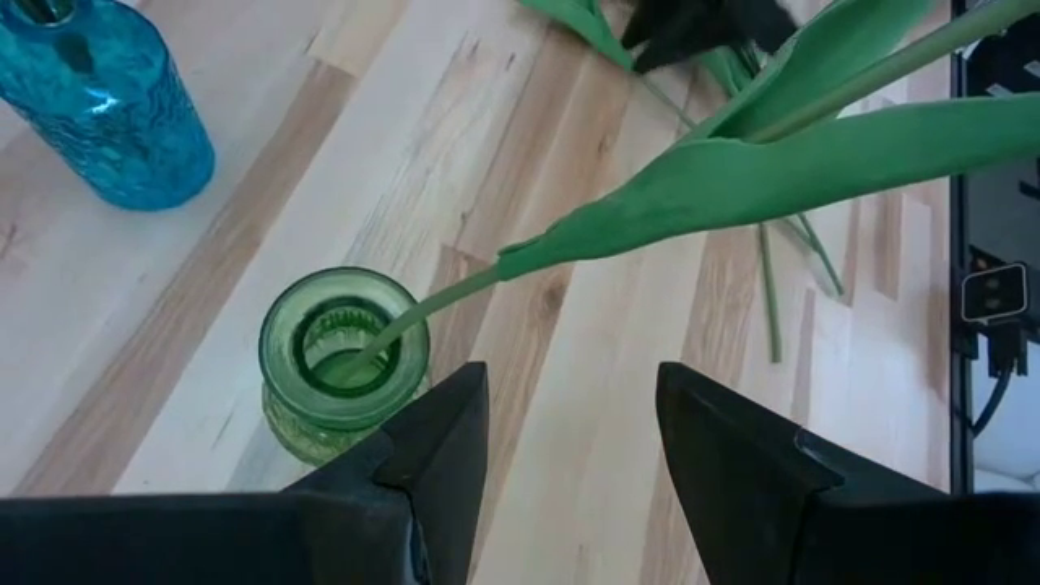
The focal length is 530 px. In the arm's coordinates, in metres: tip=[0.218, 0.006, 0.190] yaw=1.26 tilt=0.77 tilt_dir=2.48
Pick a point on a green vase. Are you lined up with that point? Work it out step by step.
Green vase: at (327, 407)
Where the gripper would land, going straight down: (433, 455)
Offset right in the picture ≈ -0.052 m
Offset up in the picture ≈ 0.003 m
Picture right, in the arm's axes = (cos(yaw), sin(yaw)) = (cos(1.26), sin(1.26)) = (0.306, 0.952)
Picture up, in the arm's axes = (-sin(yaw), cos(yaw)) = (-0.952, 0.306)
Move = offset right × picture right + offset up × picture up = -0.052 × (0.306, 0.952) + 0.003 × (-0.952, 0.306) = (-0.019, -0.049) m
New position = tip + move = (0.218, 0.006) + (-0.019, -0.049) = (0.199, -0.043) m
Distance to move = √((-0.019)² + (-0.049)²) = 0.053 m
Lined up (within 0.02 m)? 0.053 ≥ 0.02, so no
